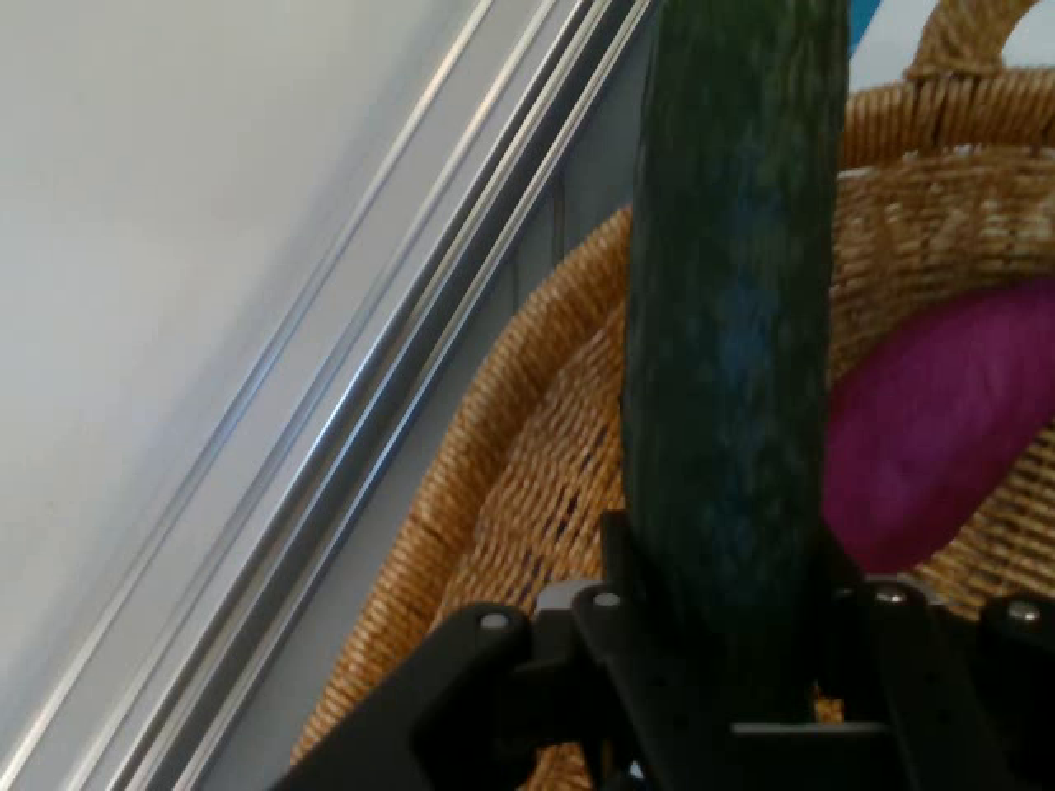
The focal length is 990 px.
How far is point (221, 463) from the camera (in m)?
0.424
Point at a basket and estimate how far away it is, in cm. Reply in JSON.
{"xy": [947, 180], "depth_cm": 26.9}
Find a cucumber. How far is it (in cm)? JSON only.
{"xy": [745, 89], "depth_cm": 12.9}
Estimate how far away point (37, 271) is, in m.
0.425
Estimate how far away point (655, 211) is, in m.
0.140
